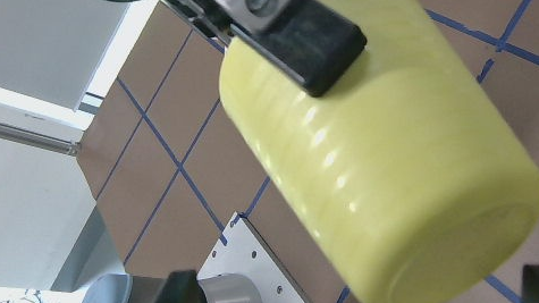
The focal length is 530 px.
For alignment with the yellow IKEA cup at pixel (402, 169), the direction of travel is right.
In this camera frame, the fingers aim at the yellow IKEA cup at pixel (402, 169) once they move up.
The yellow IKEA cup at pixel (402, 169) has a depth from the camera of 5.8 inches.
